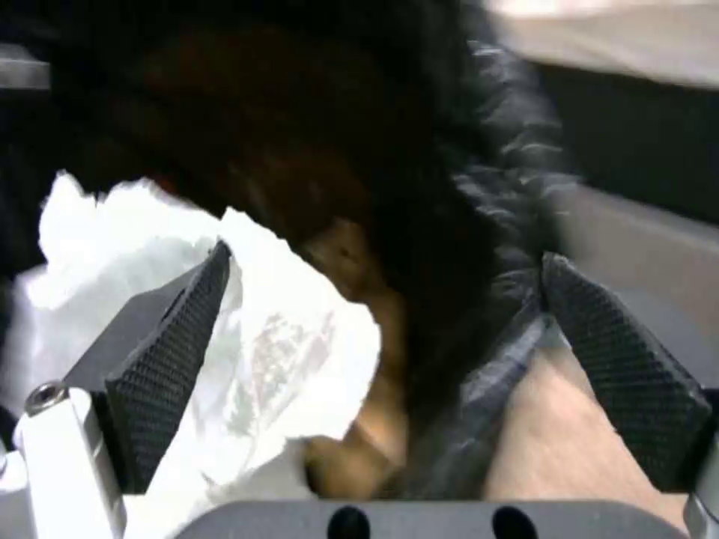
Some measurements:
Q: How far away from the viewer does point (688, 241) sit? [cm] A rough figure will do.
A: Somewhere near 46 cm.
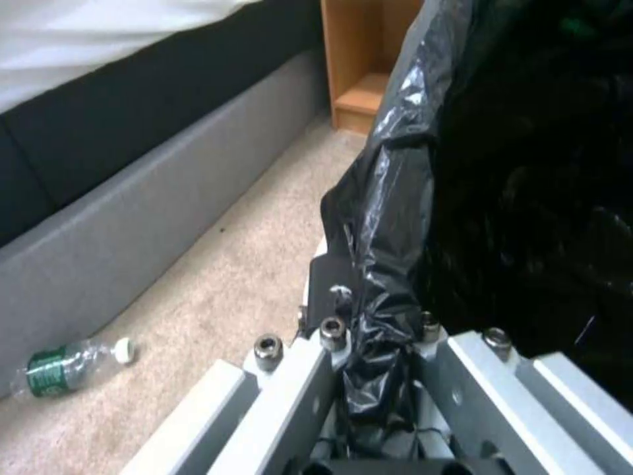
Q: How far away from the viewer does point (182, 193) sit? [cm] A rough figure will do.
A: Somewhere near 65 cm.
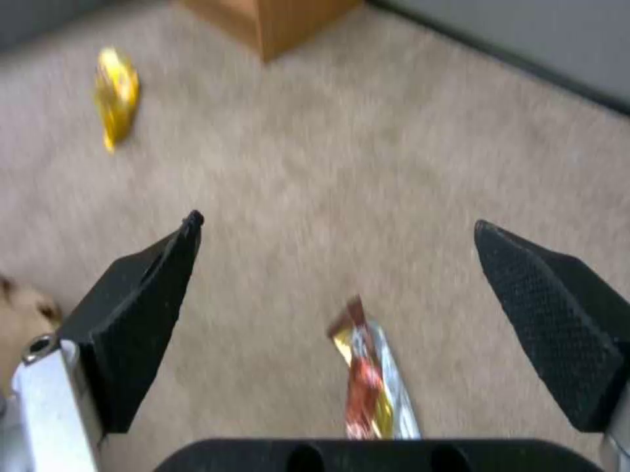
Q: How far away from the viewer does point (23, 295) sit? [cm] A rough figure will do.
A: Somewhere near 30 cm.
